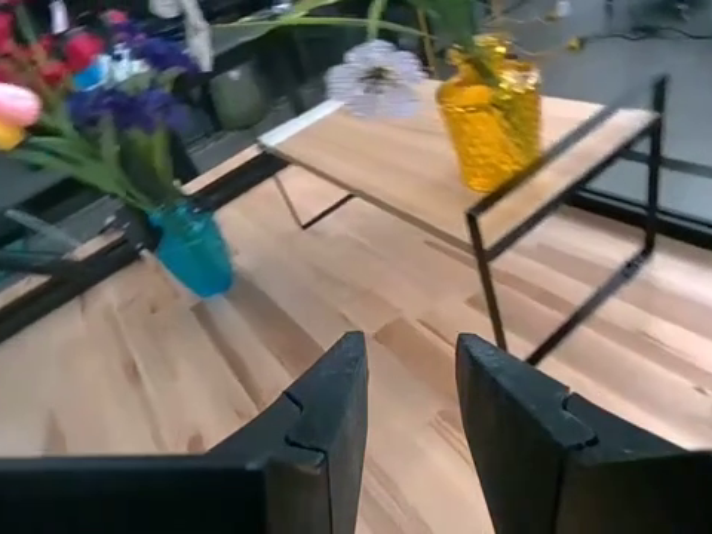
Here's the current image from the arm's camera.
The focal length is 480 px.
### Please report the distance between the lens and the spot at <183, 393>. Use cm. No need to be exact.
53 cm

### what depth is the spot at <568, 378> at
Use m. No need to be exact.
0.39 m

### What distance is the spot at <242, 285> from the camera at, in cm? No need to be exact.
65 cm

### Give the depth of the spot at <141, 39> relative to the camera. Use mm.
469 mm

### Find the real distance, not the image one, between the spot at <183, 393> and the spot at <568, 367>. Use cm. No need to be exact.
39 cm

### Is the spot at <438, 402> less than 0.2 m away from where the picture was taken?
no

